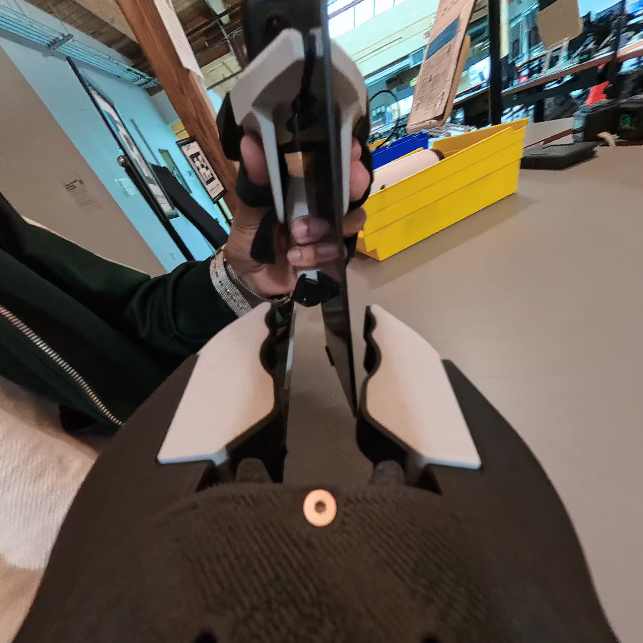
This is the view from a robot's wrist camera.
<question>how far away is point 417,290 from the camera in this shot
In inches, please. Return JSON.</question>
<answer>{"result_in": 12.9}</answer>
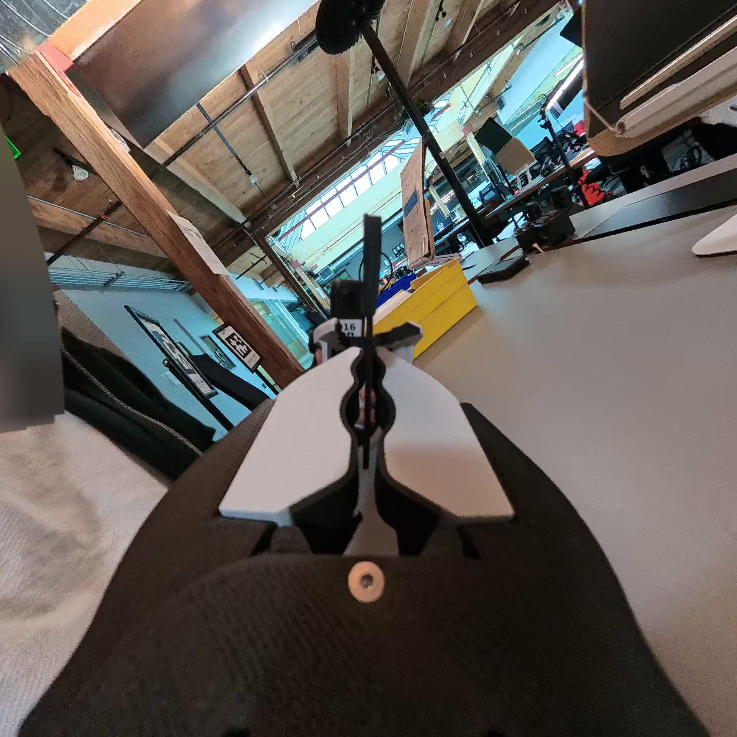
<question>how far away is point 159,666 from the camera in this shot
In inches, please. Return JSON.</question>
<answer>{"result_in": 1.6}</answer>
